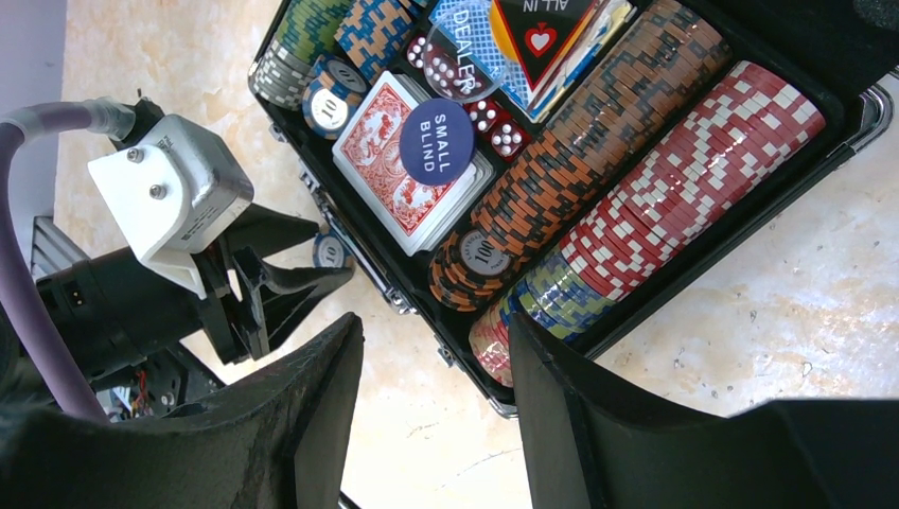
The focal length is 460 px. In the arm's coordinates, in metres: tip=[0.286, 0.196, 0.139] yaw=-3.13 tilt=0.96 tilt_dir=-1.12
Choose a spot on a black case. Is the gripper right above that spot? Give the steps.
Black case: pixel (807, 37)
Going straight down, the gripper lands at: (529, 296)
Error right in the picture ≈ 0.104 m
Error up in the picture ≈ 0.098 m
Picture right, in the arm's axes = (cos(yaw), sin(yaw)) = (cos(-3.13), sin(-3.13)) = (-1.000, -0.012)
Picture up, in the arm's axes = (-sin(yaw), cos(yaw)) = (0.012, -1.000)
Move = error right * picture right + error up * picture up = 0.104 * (-1.000, -0.012) + 0.098 * (0.012, -1.000) = (-0.103, -0.099) m
Goal = tip + move = (0.286, 0.196) + (-0.103, -0.099) = (0.183, 0.097) m
Length of the move = sqrt((-0.103)^2 + (-0.099)^2) = 0.143 m
Lined up (within 0.02 m)? 0.143 >= 0.02, so no
